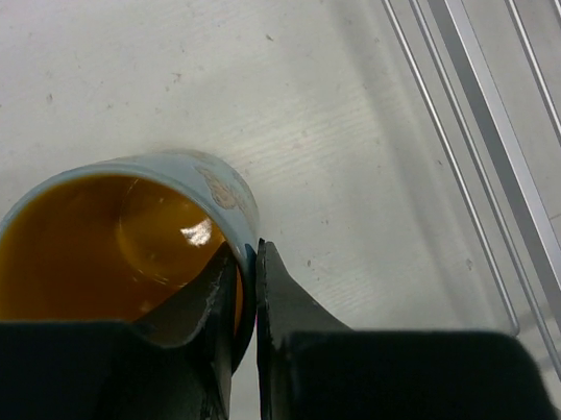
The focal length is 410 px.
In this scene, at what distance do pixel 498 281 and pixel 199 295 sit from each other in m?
0.226

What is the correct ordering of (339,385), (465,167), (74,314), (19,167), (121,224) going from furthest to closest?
(465,167) → (19,167) → (121,224) → (74,314) → (339,385)

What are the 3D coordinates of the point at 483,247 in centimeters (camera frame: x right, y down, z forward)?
(12.7, 2.3, 25.7)

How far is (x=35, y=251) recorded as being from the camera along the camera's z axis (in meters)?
0.143

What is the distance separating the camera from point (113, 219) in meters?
0.188

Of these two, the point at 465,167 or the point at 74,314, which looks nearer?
the point at 74,314

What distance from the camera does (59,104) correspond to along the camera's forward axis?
0.234m

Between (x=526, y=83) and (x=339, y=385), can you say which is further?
(x=526, y=83)

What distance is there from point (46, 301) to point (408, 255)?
0.645ft

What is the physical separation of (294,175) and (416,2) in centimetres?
13.2

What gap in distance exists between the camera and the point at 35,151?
234mm

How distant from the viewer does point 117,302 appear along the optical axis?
0.176 meters

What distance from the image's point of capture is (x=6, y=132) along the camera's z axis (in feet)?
0.761

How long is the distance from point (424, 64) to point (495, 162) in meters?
0.112

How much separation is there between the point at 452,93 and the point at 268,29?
12.0 cm

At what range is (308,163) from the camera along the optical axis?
24.7 centimetres

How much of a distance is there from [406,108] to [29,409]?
25.4 centimetres

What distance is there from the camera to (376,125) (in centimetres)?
25.0

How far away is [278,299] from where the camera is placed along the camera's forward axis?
0.095 m

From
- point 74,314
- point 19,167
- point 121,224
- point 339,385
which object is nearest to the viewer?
point 339,385

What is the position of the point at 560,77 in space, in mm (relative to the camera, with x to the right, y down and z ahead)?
(177, -84, 260)

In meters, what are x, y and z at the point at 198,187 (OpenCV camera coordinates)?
(-0.027, -0.008, 0.133)
